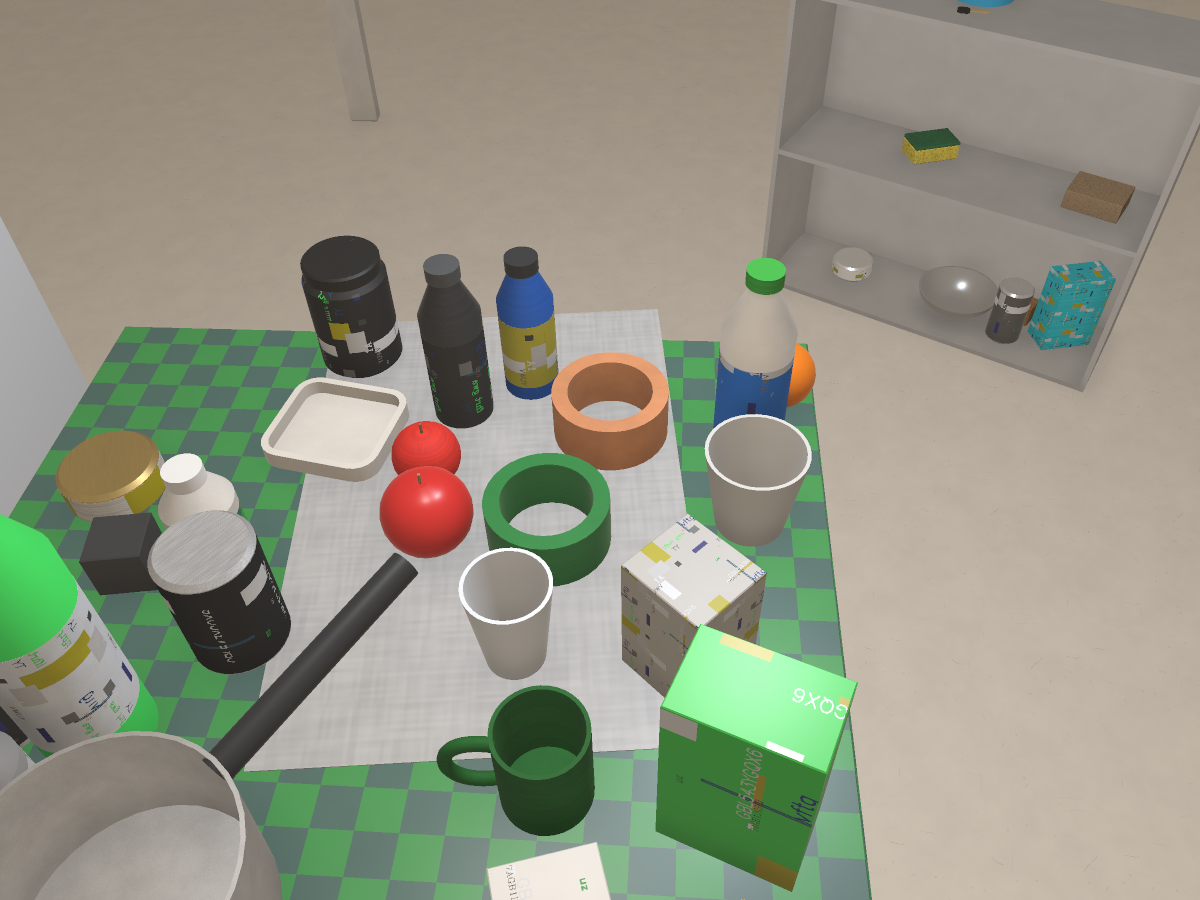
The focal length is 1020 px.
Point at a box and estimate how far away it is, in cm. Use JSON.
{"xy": [747, 753], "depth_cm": 55.0}
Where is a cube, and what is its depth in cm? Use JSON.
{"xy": [120, 553], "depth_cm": 79.0}
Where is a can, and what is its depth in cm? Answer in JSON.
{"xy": [111, 475], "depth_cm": 86.3}
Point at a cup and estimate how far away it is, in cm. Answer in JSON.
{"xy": [759, 465], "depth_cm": 85.4}
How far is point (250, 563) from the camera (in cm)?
70.6
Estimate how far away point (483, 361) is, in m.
0.905
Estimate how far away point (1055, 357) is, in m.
2.015
